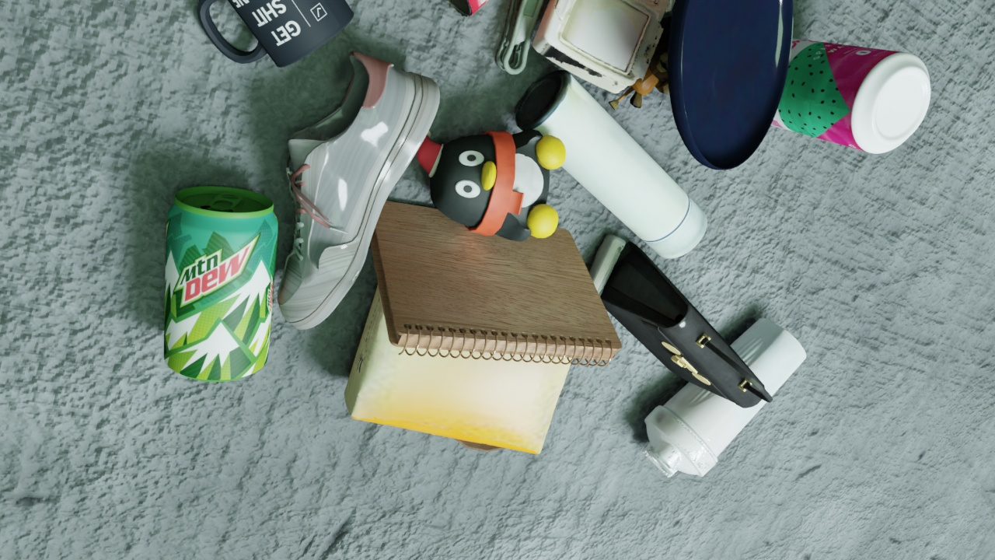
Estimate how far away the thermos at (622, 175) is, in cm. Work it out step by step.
Opposite edges: (528, 87), (691, 250)
True size across the line of sight ≈ 22.4 cm
Apparent size = √((691 − 528)² + (250 − 87)²) = 231 px
Focal length ≈ 710 px
Depth = focal length × true size / apparent size = 710 × 22.4 / 231 = 68.8 cm
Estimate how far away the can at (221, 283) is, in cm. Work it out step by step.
Opposite edges: (224, 186), (212, 381)
True size across the line of sight ≈ 15.9 cm
Apparent size = √((224 − 212)² + (381 − 186)²) = 195 px
Depth = focal length × true size / apparent size = 710 × 15.9 / 195 = 57.9 cm
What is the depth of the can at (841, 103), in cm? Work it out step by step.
Opposite edges: (787, 75), (927, 111)
True size across the line of sight ≈ 14.0 cm
Apparent size = √((927 − 787)² + (111 − 75)²) = 145 px
Depth = focal length × true size / apparent size = 710 × 14.0 / 145 = 68.6 cm
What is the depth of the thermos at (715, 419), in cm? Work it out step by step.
Opposite edges: (655, 466), (789, 332)
True size across the line of sight ≈ 22.9 cm
Apparent size = √((789 − 655)² + (466 − 332)²) = 190 px
Depth = focal length × true size / apparent size = 710 × 22.9 / 190 = 85.6 cm
